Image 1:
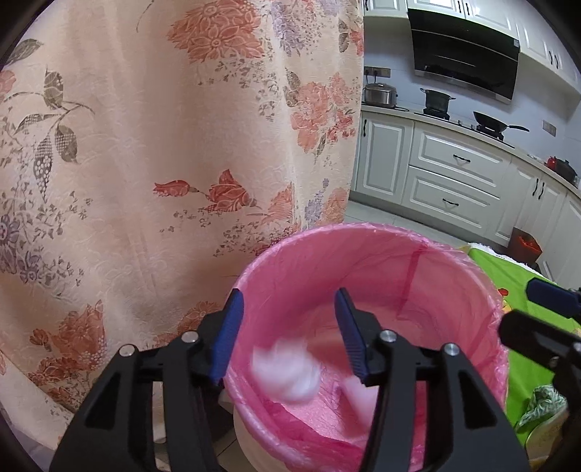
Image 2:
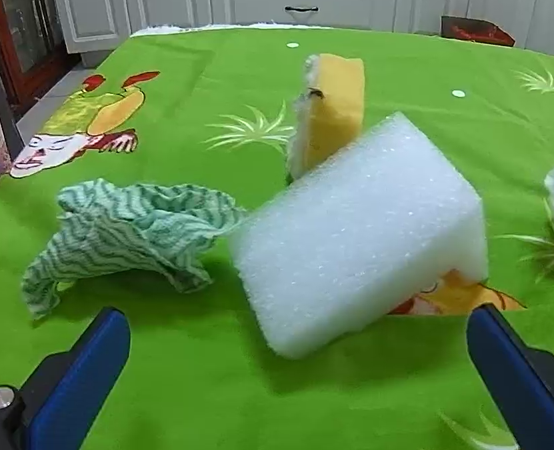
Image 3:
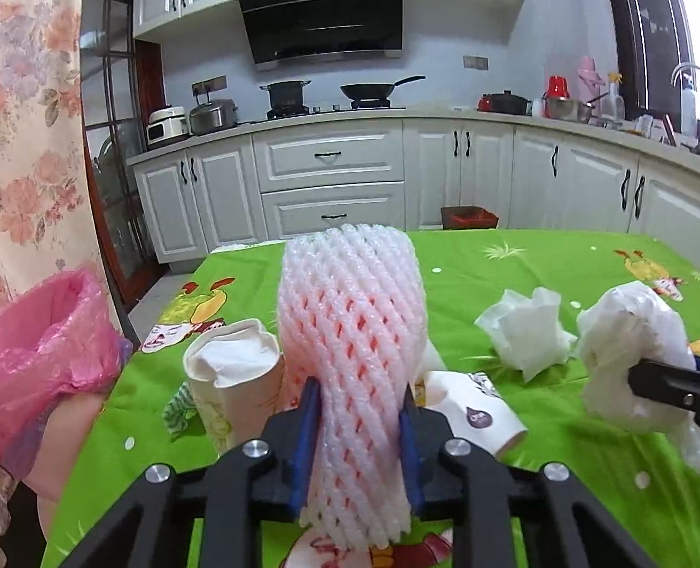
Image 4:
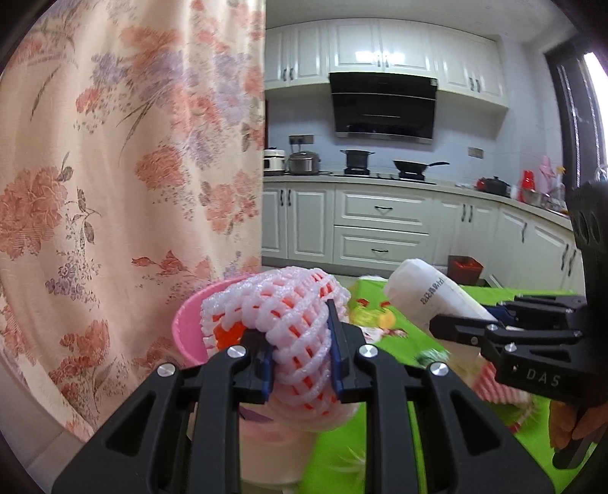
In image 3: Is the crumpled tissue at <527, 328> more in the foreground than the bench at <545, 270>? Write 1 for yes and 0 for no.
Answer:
1
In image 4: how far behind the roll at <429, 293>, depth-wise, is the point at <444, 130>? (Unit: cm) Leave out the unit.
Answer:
154.5
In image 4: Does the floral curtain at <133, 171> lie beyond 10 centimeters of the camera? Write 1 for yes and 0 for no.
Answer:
1
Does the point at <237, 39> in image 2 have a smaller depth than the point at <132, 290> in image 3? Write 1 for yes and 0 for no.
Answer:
1
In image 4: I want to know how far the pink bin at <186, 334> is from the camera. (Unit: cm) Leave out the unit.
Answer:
29.0
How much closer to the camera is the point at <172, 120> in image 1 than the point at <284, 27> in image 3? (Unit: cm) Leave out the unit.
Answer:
130.5
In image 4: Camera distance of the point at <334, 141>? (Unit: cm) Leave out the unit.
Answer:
205.4
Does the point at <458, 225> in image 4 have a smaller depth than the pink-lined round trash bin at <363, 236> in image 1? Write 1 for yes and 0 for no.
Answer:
0
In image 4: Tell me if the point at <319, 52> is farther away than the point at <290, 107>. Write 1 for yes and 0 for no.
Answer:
0
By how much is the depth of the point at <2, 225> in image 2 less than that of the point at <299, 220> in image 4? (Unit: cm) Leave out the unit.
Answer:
164.7
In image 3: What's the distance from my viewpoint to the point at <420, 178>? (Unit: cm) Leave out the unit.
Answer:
157.7
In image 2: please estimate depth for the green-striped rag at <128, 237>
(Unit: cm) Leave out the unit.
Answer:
14.6
